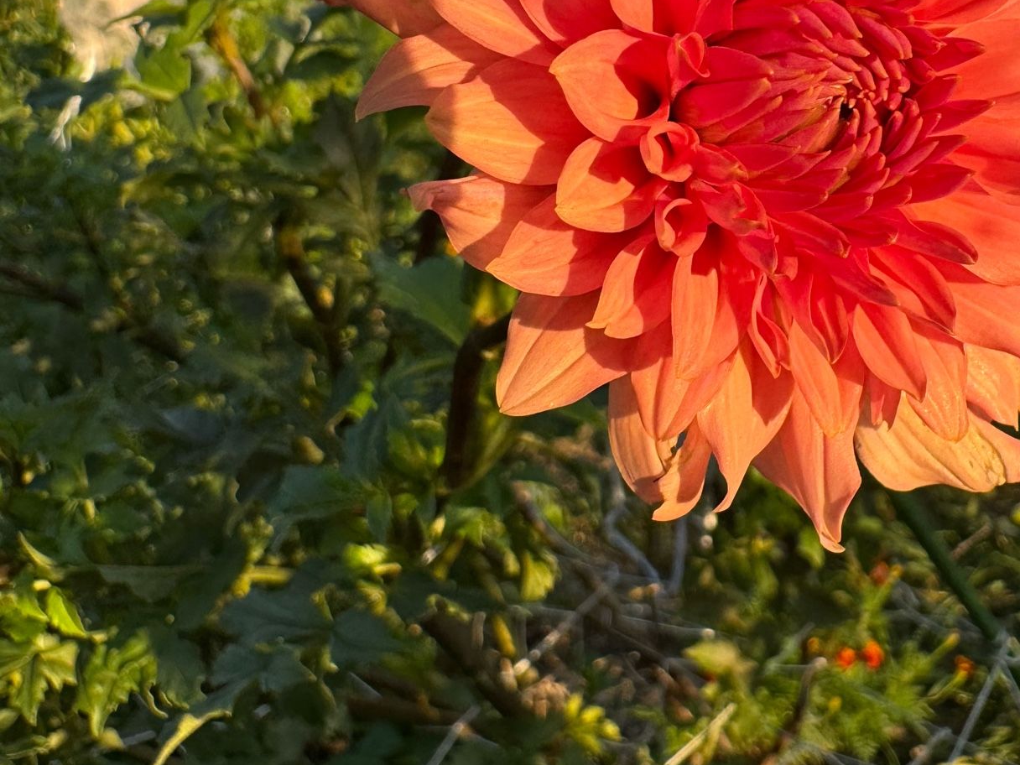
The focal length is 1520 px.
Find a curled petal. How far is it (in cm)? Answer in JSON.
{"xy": [943, 455], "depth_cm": 33.3}
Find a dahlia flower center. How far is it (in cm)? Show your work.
Position in the image: (814, 80)
Edges: (676, 117), (938, 44)
Size in the image = √((938 − 676)² + (117 − 44)²) = 272 px
Actual size ≈ 5.5 cm
Distance = focal length × actual size ÷ size in the image = 1520 × 5.5 ÷ 272 = 30.7 cm
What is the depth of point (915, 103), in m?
0.310
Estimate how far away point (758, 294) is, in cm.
30.5
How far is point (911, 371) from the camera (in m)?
0.306
